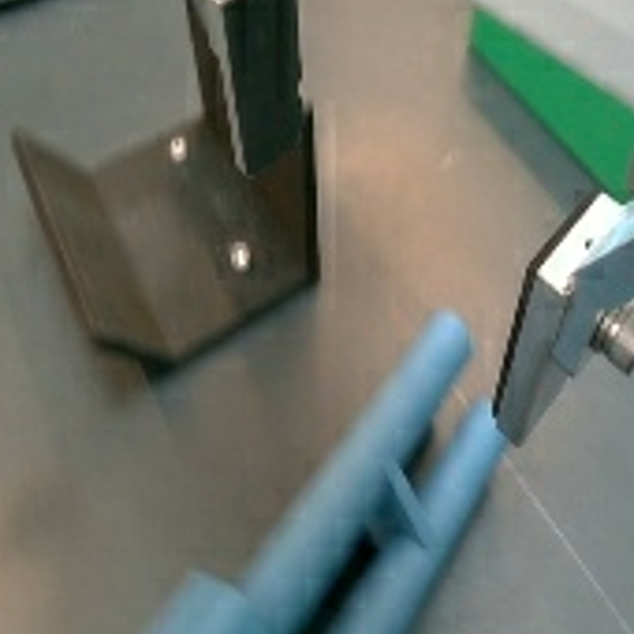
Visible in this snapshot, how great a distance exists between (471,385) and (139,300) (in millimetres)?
155

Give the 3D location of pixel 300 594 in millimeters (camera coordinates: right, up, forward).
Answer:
(-5, -59, 163)

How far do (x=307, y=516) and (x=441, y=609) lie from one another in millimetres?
69

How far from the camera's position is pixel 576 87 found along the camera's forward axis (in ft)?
1.05

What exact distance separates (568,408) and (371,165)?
15.2 cm

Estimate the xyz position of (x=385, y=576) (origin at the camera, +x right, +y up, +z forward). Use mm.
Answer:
(22, -63, 185)

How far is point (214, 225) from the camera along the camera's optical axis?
30.5cm

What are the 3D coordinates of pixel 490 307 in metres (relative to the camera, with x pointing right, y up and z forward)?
(0.085, 0.003, 0.280)

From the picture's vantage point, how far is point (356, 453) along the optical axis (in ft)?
0.60

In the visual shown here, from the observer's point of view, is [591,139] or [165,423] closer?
[165,423]

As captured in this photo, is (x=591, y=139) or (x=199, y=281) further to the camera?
(x=591, y=139)

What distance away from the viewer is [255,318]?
0.28m

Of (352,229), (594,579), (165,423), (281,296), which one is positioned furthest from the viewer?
(352,229)

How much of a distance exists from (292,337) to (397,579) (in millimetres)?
114

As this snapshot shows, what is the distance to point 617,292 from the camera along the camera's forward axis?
10.2cm

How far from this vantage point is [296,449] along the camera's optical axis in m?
0.24

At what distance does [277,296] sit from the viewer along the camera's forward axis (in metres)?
0.28

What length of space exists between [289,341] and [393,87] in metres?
0.17

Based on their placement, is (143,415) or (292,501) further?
(143,415)

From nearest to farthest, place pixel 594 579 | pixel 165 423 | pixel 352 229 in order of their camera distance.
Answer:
1. pixel 594 579
2. pixel 165 423
3. pixel 352 229

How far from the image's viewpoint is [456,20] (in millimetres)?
413

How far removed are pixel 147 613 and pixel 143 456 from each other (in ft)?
0.17

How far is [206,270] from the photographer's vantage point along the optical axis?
0.951ft
